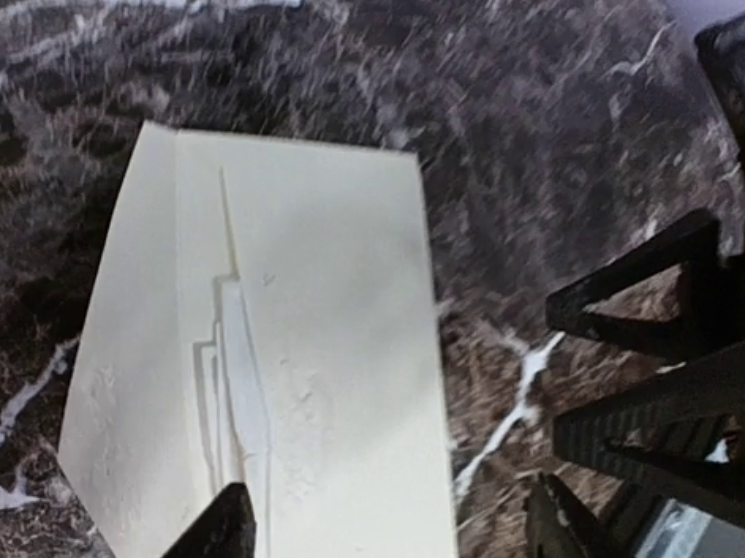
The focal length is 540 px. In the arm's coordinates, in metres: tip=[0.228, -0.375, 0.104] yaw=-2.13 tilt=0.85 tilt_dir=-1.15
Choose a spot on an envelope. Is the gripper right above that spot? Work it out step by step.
Envelope: at (258, 351)
Going straight down, the gripper lands at: (234, 436)
Error right in the image ≈ 0.009 m
Error up in the image ≈ 0.031 m
Image right, in the arm's axes = (cos(yaw), sin(yaw)) = (cos(-2.13), sin(-2.13)) = (-0.531, -0.848)
Image up, in the arm's axes = (-sin(yaw), cos(yaw)) = (0.848, -0.531)
Move = error right × image right + error up × image up = 0.009 × (-0.531, -0.848) + 0.031 × (0.848, -0.531) = (0.022, -0.024) m
Target = tip + move = (0.228, -0.375) + (0.022, -0.024) = (0.250, -0.399) m
Length of the move = √(0.022² + (-0.024)²) = 0.033 m
Lined up (within 0.02 m)? 0.033 ≥ 0.02, so no
